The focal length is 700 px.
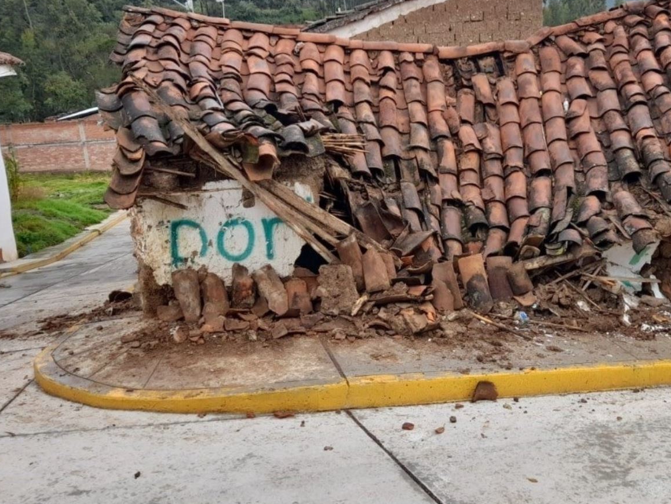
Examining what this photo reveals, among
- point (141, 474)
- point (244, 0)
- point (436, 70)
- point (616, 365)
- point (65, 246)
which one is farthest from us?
point (244, 0)

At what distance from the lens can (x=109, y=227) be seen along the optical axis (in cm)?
2675

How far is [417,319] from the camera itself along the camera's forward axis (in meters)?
5.96

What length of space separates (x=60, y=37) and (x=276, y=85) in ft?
158

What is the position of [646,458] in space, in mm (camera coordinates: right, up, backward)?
(1919, -1271, -4274)

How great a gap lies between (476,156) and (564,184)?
92cm

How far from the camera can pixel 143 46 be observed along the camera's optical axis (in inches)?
273

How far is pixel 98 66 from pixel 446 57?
46340mm

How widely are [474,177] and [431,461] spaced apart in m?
3.20

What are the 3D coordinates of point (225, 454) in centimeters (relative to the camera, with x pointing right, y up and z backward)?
(-68, -126, -454)

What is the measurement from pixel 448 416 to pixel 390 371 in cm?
58

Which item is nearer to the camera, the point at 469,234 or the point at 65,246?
the point at 469,234

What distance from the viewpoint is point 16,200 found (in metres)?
25.5

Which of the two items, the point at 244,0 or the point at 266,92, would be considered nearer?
the point at 266,92

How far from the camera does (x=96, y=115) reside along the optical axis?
124 ft

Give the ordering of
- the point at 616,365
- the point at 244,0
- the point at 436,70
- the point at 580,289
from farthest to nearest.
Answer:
1. the point at 244,0
2. the point at 436,70
3. the point at 580,289
4. the point at 616,365

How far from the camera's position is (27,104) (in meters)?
45.2

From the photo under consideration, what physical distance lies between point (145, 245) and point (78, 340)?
3.69ft

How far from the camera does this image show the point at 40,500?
4182 mm

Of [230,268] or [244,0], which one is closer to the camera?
[230,268]

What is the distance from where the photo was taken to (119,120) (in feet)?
19.8

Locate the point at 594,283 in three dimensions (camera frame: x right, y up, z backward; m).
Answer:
(2.36, -0.29, -6.23)

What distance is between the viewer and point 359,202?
6380 millimetres
